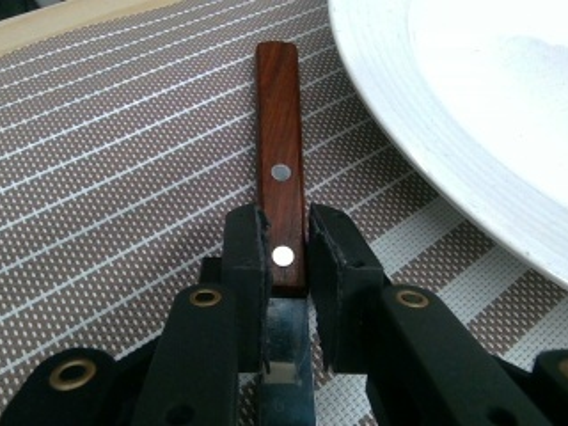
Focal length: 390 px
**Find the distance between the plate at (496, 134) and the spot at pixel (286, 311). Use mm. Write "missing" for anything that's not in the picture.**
About 108 millimetres

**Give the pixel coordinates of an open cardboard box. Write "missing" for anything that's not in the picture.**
missing

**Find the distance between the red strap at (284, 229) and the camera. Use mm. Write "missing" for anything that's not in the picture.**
missing

